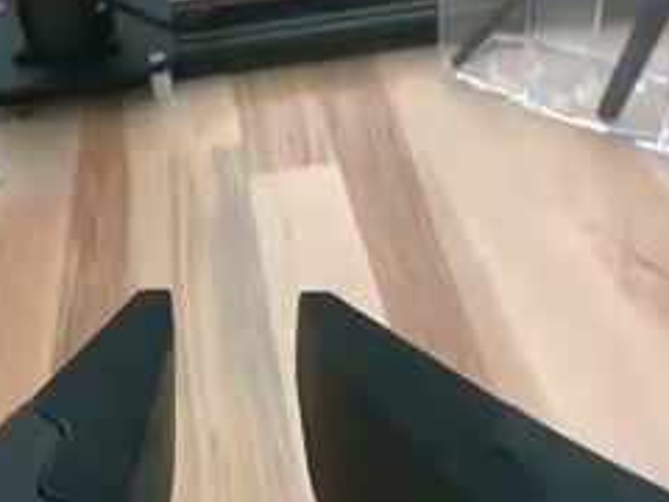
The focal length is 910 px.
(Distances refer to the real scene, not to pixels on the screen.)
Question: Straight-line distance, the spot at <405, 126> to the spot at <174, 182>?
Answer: About 12.0 centimeters

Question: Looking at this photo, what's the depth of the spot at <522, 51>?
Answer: About 46.4 centimeters

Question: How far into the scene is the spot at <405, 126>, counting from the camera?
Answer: About 46.6 centimeters

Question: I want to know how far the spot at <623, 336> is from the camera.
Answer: About 35.2 centimeters

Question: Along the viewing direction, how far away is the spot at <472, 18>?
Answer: About 47.2 centimeters

